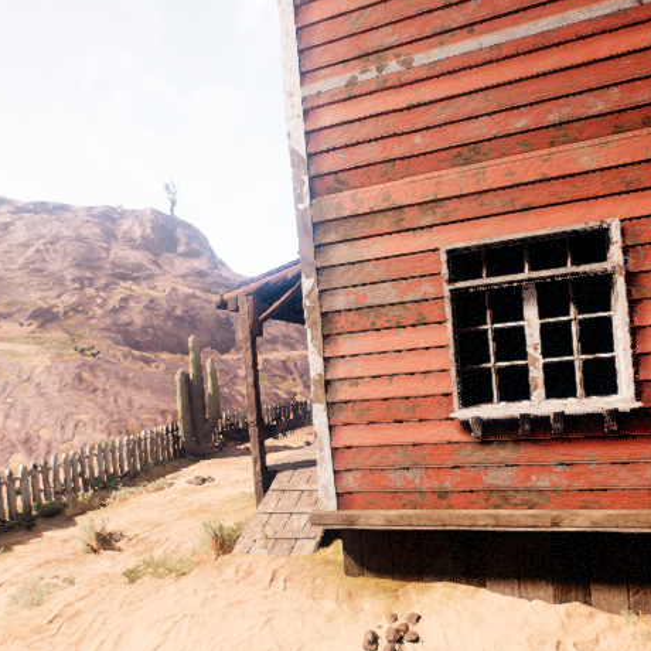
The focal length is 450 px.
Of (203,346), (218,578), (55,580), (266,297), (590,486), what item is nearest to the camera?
(590,486)

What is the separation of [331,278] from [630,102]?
2.79m

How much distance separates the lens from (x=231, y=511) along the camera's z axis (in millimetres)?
6989

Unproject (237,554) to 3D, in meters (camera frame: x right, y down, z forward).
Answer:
(-1.02, 2.68, 5.13)

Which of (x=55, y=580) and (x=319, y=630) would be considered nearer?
(x=319, y=630)

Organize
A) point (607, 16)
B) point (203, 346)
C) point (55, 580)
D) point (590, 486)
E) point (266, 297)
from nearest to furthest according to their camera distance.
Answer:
point (590, 486) < point (607, 16) < point (55, 580) < point (266, 297) < point (203, 346)

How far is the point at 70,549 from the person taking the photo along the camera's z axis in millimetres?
6049

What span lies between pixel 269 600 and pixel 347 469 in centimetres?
137

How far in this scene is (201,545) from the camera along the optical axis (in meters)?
5.20

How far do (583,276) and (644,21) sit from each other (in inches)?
78.2

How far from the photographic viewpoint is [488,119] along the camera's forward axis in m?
3.96

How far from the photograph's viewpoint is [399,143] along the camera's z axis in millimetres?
4225

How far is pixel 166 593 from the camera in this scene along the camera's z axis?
433 cm

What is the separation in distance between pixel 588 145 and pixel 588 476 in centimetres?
268

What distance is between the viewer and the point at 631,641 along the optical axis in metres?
2.97

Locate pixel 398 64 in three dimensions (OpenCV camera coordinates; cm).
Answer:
(68, -230, 428)

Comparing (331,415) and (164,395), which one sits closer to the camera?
(331,415)

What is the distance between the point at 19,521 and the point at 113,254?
36.9 meters

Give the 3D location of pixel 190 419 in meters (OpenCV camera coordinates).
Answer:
(-3.63, 2.64, 12.57)

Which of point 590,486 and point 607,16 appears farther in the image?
point 607,16

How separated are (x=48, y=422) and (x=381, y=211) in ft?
43.4

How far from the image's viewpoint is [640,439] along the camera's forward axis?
3295 mm

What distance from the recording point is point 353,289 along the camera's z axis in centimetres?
429
